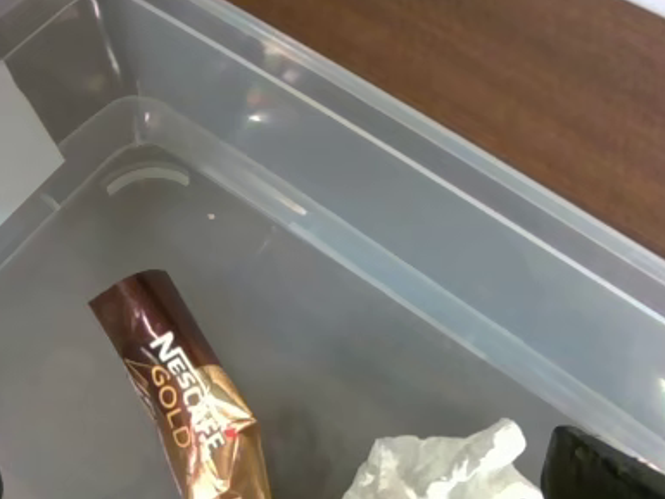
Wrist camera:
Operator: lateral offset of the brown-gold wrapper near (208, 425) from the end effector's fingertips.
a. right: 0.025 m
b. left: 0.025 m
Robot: b.
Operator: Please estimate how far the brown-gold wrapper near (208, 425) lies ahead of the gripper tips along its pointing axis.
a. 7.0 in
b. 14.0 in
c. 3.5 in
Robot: c.
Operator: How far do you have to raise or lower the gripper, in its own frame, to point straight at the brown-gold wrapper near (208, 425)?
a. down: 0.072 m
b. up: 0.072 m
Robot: a.
